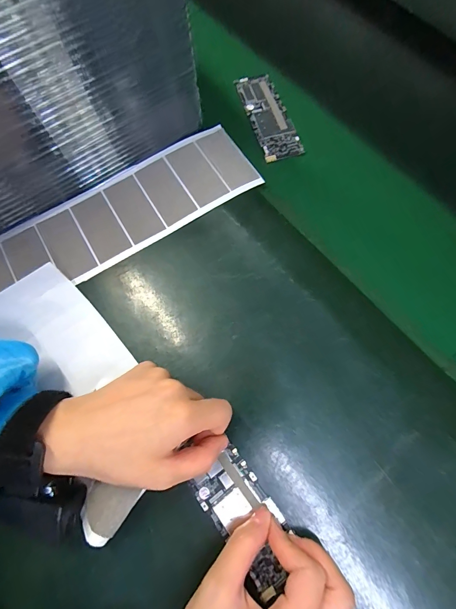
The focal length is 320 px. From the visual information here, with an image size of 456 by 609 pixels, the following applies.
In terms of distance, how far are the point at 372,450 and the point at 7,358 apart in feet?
0.926

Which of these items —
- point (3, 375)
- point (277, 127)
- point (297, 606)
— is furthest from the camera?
point (277, 127)

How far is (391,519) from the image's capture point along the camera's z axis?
0.238 m

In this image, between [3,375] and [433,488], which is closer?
[3,375]

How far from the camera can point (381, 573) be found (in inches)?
9.00

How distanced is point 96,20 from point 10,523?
1.163 feet

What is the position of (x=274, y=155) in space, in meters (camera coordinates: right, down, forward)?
(0.050, -0.160, 0.346)

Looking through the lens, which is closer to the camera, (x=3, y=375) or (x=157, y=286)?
(x=3, y=375)

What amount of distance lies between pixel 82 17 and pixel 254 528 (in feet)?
1.179

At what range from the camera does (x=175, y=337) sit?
283 millimetres

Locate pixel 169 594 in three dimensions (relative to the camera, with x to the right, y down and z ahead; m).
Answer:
(-0.040, 0.198, 0.221)

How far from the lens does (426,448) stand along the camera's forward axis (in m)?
0.255

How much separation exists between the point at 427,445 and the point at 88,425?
0.837ft

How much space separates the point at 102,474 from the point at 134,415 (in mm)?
41

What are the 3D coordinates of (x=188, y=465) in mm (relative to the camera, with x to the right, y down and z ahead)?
(-27, 109, 219)

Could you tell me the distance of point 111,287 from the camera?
0.982 feet

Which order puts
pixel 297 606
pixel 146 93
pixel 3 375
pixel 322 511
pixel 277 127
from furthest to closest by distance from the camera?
pixel 277 127 > pixel 146 93 > pixel 322 511 > pixel 3 375 > pixel 297 606

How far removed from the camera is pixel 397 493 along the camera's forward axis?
24.5 cm

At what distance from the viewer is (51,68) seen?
227 mm

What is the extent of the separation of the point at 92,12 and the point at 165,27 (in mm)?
55

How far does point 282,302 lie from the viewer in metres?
0.288

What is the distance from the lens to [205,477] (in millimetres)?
249

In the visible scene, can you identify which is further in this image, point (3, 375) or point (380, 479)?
point (380, 479)
